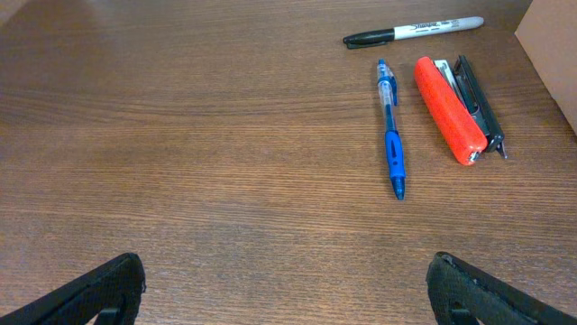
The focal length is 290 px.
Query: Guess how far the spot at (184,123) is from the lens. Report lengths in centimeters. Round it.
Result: 28 centimeters
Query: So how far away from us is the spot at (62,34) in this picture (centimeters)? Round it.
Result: 42 centimeters
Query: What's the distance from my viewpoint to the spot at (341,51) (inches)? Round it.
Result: 12 inches
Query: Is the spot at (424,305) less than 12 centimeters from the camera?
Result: No
